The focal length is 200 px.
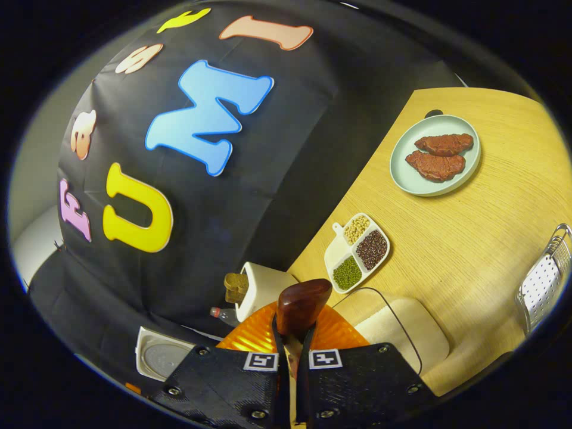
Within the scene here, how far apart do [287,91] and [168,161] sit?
0.389 metres

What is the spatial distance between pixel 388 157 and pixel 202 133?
495mm

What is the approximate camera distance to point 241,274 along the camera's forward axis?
44.7 centimetres

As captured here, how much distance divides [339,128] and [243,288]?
1.703 ft

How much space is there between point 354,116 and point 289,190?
0.999 ft

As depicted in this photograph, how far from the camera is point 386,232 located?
34.6cm

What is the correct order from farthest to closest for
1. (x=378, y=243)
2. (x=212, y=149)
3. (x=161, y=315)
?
1. (x=161, y=315)
2. (x=212, y=149)
3. (x=378, y=243)

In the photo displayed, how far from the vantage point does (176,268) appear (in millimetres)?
604

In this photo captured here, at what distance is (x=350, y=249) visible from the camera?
0.406 metres

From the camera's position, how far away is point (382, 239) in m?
0.334

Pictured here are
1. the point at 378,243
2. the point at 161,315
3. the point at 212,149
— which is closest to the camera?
the point at 378,243

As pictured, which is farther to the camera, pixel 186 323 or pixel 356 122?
pixel 186 323

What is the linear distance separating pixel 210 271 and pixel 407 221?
0.630 metres

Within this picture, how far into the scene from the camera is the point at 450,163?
0.228 meters

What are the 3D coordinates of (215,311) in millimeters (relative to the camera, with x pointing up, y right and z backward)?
(-268, -175, -388)

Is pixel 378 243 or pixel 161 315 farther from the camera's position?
pixel 161 315

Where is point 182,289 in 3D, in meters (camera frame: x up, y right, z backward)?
(-0.335, -0.416, -0.629)

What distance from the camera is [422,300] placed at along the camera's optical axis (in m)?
0.202

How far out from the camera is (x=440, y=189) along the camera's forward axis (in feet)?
0.759

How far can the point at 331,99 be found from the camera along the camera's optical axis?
1.361ft

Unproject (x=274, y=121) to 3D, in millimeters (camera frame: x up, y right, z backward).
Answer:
(271, -31, -437)

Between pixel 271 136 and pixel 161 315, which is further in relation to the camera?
pixel 161 315

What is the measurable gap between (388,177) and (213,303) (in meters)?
0.793
